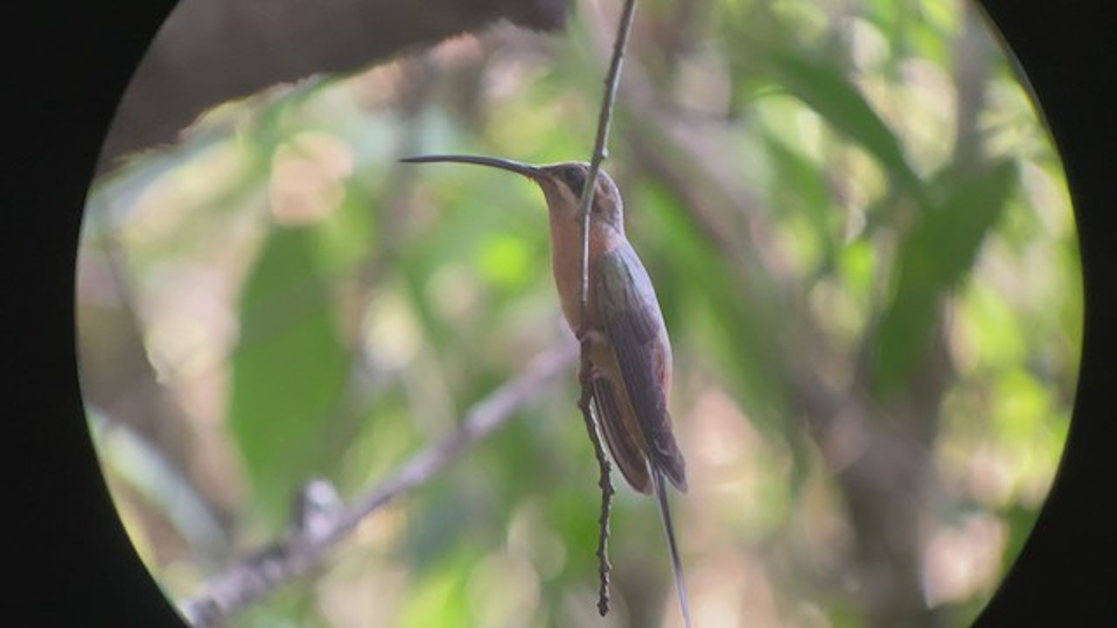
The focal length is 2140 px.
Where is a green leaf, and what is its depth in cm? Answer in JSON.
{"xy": [285, 368], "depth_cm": 66.7}
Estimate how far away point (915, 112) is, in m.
0.674
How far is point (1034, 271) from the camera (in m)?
0.675
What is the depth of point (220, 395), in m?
0.666
